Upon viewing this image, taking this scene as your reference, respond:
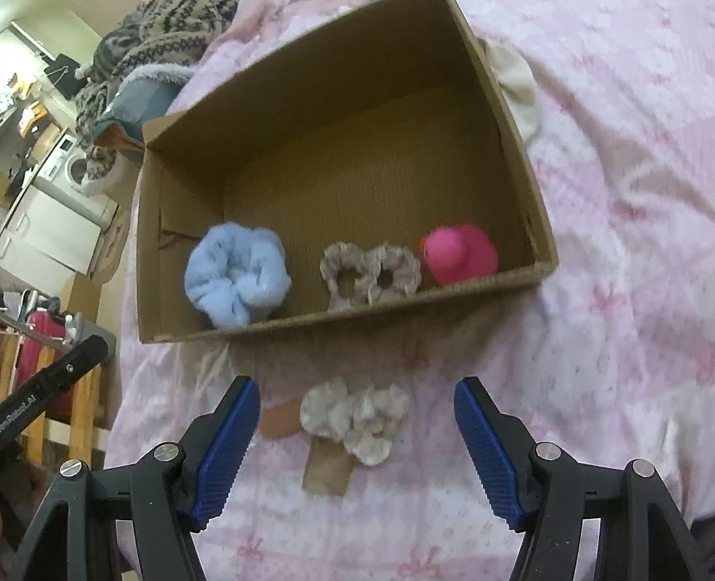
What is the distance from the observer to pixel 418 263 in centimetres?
24.2

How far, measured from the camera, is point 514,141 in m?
0.13

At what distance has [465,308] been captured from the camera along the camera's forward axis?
21.6 centimetres

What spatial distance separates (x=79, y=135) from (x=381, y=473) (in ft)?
3.93

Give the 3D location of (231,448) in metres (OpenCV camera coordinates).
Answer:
(-0.036, 0.045, 0.088)

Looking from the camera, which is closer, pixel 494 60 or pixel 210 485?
pixel 210 485

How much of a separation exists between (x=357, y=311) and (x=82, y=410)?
5.290 feet

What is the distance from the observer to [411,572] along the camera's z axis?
0.461ft

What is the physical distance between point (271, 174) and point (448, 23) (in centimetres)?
21.2

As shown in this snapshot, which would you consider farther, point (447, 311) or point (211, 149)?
point (211, 149)

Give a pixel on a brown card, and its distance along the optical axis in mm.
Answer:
[327,468], 206 mm

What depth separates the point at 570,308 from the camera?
0.18 m

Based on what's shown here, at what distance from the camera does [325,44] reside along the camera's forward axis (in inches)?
7.66

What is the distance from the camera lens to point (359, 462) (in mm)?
202

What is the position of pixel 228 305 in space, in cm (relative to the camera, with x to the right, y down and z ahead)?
(-9.3, 1.1, 24.1)

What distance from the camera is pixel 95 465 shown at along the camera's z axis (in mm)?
1064

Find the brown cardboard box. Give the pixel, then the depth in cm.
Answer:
(509, 126), 12.8 cm

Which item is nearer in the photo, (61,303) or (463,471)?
(463,471)

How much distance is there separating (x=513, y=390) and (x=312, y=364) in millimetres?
144
